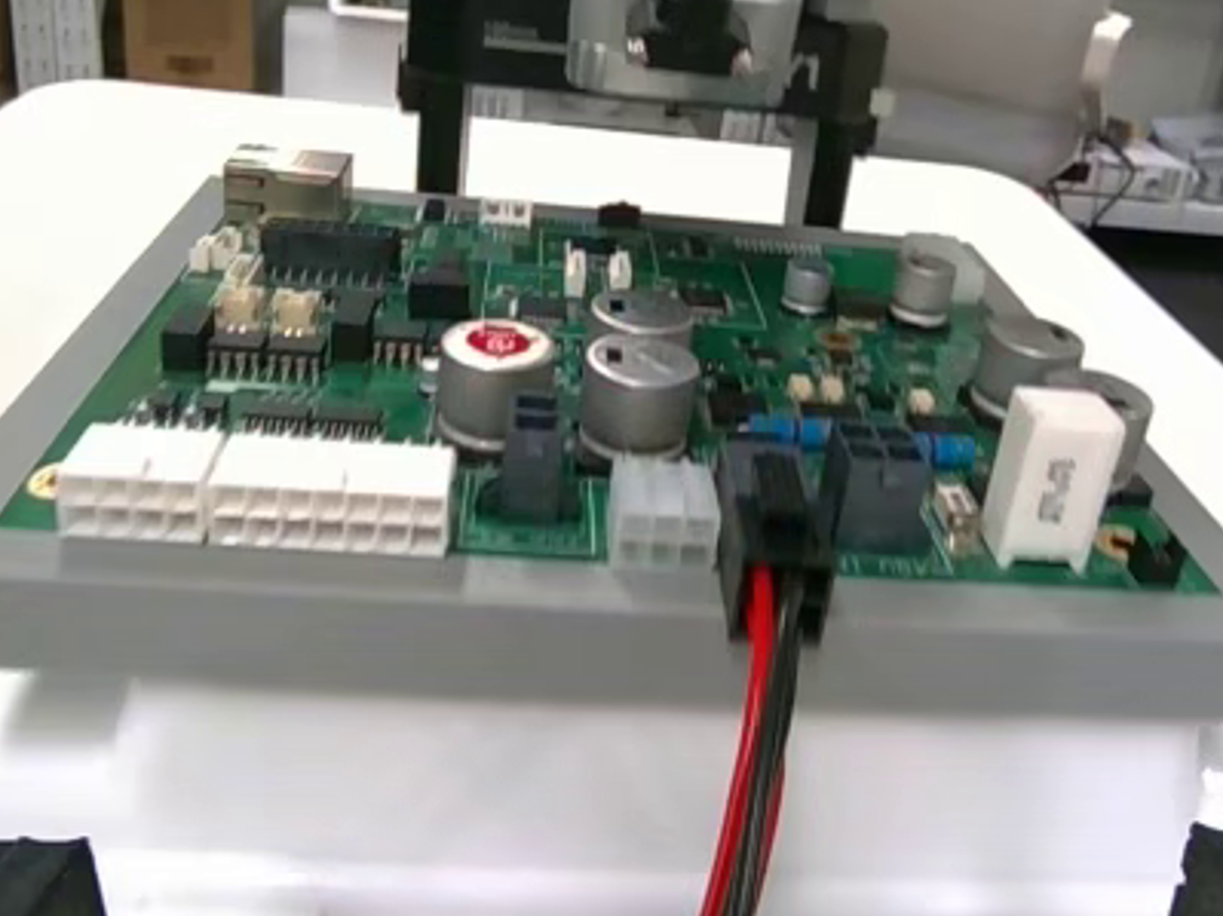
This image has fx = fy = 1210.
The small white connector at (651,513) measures 1.5 cm across.
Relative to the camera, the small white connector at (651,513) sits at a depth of 16.5 cm.
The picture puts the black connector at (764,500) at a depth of 16.0 cm.
